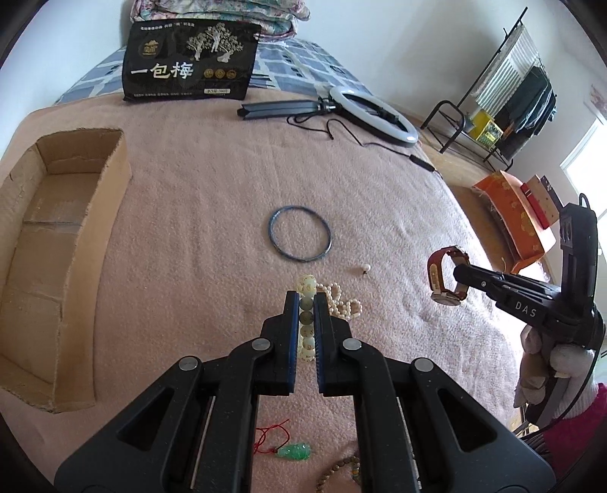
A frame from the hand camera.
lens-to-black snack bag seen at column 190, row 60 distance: 269 millimetres
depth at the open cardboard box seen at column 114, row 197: 167 millimetres
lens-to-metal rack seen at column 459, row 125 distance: 1367 millimetres
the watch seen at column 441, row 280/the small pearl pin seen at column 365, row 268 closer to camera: the watch
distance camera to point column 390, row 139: 453 millimetres
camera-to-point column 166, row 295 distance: 169 millimetres
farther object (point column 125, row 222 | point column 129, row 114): point column 129, row 114
